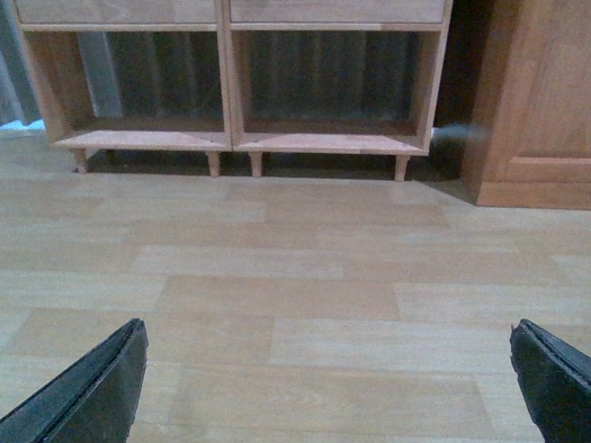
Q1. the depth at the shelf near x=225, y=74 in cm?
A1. approximately 127.4 centimetres

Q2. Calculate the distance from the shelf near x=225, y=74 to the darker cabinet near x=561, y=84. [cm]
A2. approximately 86.5 centimetres

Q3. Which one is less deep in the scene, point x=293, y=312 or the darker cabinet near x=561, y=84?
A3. point x=293, y=312

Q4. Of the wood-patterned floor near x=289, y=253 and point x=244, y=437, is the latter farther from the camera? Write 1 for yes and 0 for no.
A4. 0

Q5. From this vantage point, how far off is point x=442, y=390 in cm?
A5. approximately 71.8 centimetres

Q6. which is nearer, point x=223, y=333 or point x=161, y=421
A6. point x=161, y=421

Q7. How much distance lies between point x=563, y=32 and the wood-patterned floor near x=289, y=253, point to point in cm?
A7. approximately 81.3 centimetres

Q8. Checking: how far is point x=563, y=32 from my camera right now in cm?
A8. approximately 104.6 centimetres

